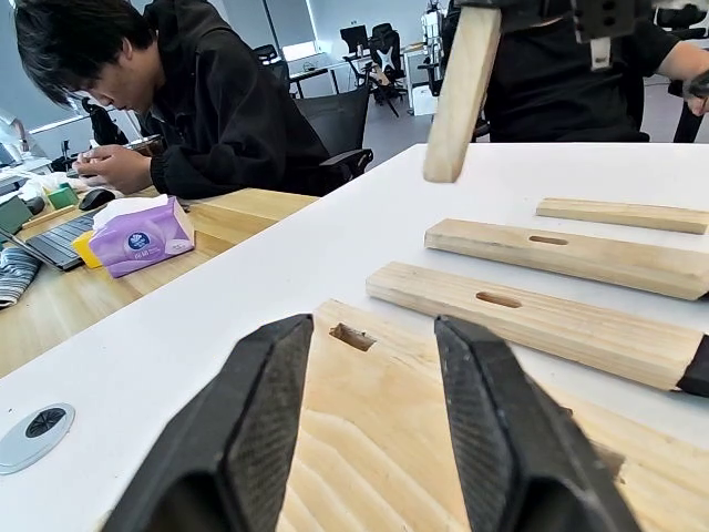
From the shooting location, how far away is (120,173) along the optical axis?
80.5cm

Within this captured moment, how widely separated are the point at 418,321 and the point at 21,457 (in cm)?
30.6

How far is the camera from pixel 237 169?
2.449 feet

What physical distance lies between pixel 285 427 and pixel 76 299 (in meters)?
0.541

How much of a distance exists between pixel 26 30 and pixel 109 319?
0.710m

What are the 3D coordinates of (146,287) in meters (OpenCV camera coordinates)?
(-0.290, -0.006, 0.446)

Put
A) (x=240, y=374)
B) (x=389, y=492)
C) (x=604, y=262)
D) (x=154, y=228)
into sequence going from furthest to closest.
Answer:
(x=154, y=228) → (x=604, y=262) → (x=389, y=492) → (x=240, y=374)

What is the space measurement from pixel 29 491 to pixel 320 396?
20.6cm

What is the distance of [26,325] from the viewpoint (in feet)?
1.418

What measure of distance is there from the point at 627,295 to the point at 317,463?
23.6 centimetres

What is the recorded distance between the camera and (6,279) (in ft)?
1.739

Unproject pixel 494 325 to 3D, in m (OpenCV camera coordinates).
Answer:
(0.089, 0.023, 0.231)

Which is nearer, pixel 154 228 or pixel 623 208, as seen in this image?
pixel 623 208

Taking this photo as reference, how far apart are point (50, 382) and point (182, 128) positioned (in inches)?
29.84

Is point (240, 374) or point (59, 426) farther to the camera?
point (59, 426)

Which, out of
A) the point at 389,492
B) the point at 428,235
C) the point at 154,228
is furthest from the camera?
the point at 154,228

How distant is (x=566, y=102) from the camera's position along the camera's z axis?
0.879 metres

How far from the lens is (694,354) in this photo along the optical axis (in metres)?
0.174

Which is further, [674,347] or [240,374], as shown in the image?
[674,347]

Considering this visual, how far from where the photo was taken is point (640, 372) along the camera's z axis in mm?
182

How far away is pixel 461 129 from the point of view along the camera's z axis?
20.8cm

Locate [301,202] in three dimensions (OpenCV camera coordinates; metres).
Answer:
(-0.108, -0.153, 0.571)

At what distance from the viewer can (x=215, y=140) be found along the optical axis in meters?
0.814
